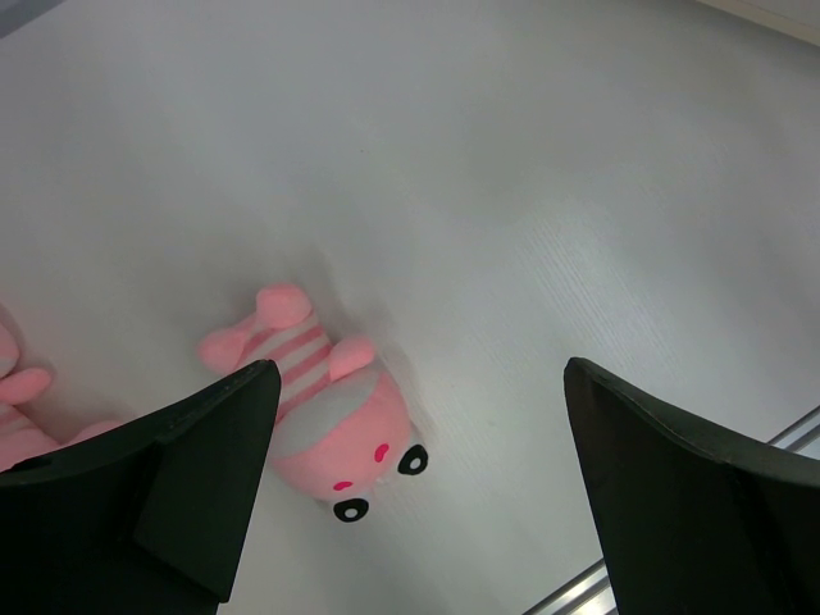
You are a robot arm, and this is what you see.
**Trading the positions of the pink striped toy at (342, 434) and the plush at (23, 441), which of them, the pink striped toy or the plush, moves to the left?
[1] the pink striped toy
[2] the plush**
1

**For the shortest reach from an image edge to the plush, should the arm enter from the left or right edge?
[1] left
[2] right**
1

